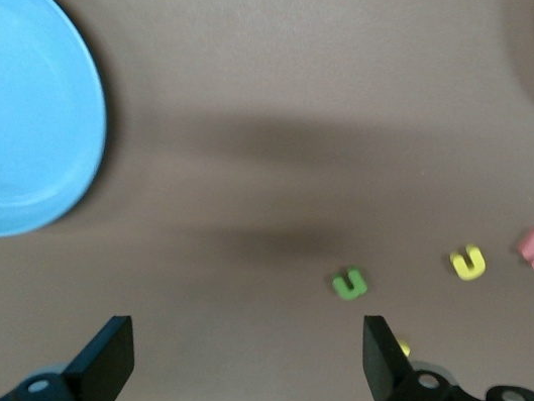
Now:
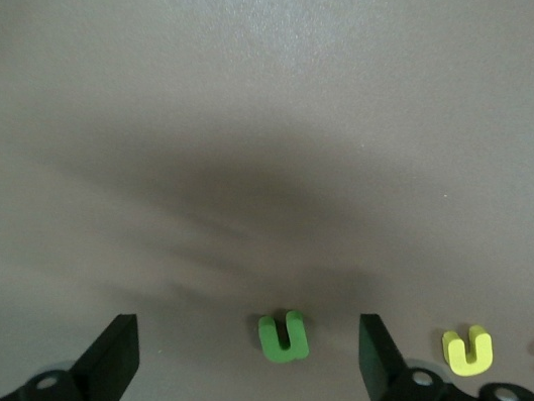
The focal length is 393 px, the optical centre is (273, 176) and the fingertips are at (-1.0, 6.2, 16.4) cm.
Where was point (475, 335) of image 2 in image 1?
[470, 251]
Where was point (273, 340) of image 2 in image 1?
[342, 286]
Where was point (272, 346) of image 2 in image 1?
[342, 290]
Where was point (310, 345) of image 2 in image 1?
[367, 284]
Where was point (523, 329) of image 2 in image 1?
[503, 238]
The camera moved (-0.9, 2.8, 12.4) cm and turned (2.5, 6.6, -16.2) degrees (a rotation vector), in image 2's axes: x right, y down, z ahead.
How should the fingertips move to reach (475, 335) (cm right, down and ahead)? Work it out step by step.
In image 1: (470, 251)
Lens distortion: small
Corrected for the turn = (470, 251) rotated by (-2.5, -6.6, 16.2) degrees = (389, 309)
Shift in x = 389 - 475 = -86 px
Pixels from centre = 389 - 273 = 116 px
Depth = (focal length * move right - pixels from centre * move ahead) / shift = (393 * (-0.9) - 116 * 12.4) / (-86) = (-353.7 - 1438.4) / (-86) = -1792.1 / (-86) = 20.8 cm
Right of the camera: about 10.8 cm
Down from the camera: about 8.6 cm
Offset = (right, down, depth) - fingertips = (10.8, 8.6, 20.8) - (-1.0, 6.2, 16.4) = (11.8, 2.4, 4.4) cm
Is that point where the fingertips would close? no
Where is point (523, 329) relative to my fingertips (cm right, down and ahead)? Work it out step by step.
In image 1: (503, 238)
Lens distortion: small
Corrected for the turn = (503, 238) rotated by (-2.5, -6.6, 16.2) degrees = (421, 305)
Shift in x = 421 - 523 = -102 px
Pixels from centre = 421 - 273 = 148 px
Depth = (focal length * move right - pixels from centre * move ahead) / shift = (393 * (-0.9) - 148 * 12.4) / (-102) = (-353.7 - 1835.2) / (-102) = -2188.9 / (-102) = 21.5 cm
Right of the camera: about 13.9 cm
Down from the camera: about 8.5 cm
Offset = (right, down, depth) - fingertips = (13.9, 8.5, 21.5) - (-1.0, 6.2, 16.4) = (14.9, 2.3, 5.1) cm
Is that point where the fingertips would close? no
